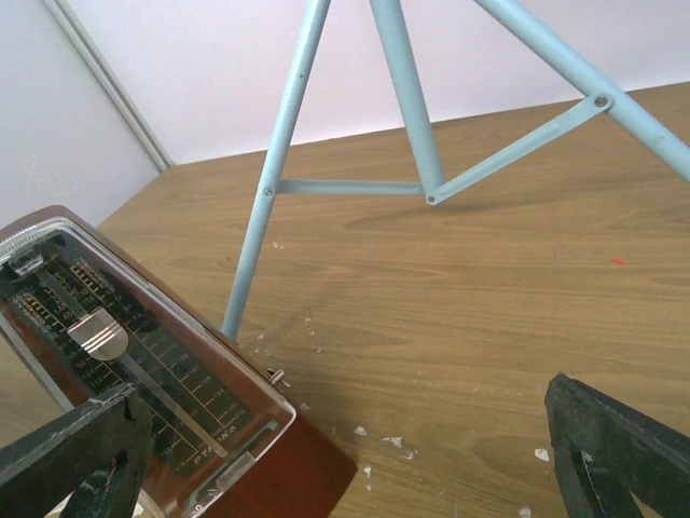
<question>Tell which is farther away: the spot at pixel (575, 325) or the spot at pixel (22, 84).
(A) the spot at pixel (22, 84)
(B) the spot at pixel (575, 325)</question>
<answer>(A)</answer>
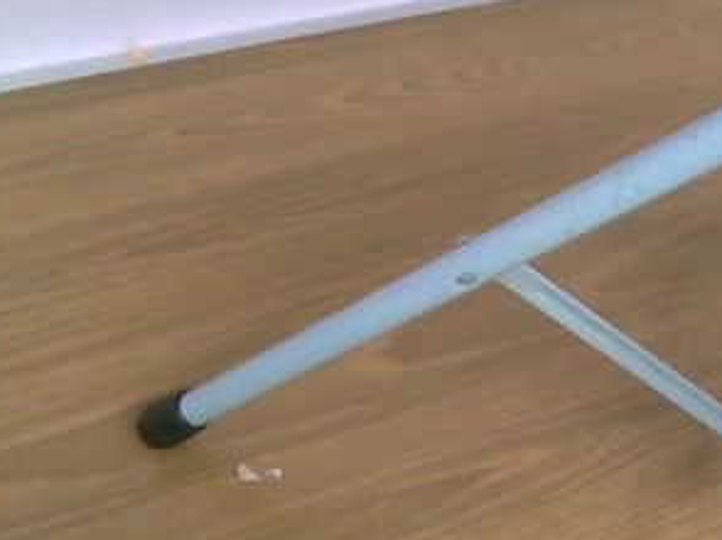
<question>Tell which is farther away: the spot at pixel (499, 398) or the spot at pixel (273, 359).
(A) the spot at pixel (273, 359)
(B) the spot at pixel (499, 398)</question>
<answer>(B)</answer>
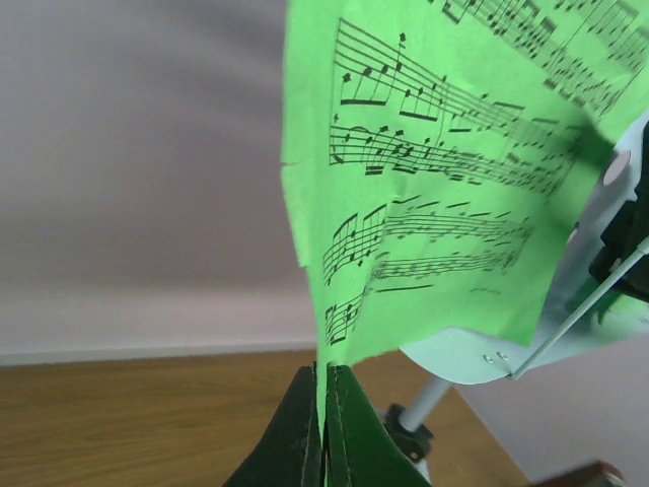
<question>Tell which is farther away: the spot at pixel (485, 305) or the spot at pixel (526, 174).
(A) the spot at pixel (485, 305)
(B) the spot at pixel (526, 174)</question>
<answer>(A)</answer>
